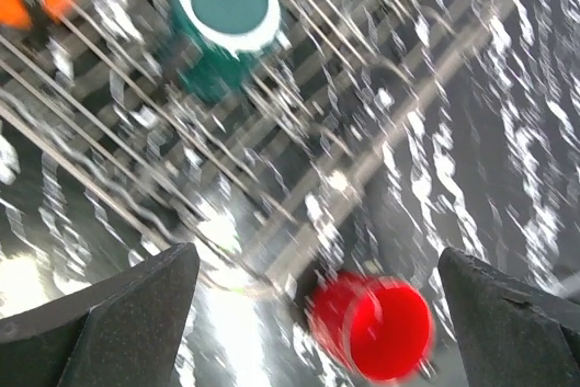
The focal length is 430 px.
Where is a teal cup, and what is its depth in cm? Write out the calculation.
Position in the image: (226, 8)
Edge pixels: (171, 18), (279, 35)
Apparent size = sqrt((279 - 171)^2 + (35 - 18)^2) = 109 px
Actual size: about 7.5 cm
Depth = focal length * actual size / apparent size = 430 * 7.5 / 109 = 29.6 cm
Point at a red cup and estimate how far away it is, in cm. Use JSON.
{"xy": [372, 321], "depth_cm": 43.1}
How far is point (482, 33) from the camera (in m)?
0.54
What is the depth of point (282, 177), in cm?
41.2
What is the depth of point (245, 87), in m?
0.39
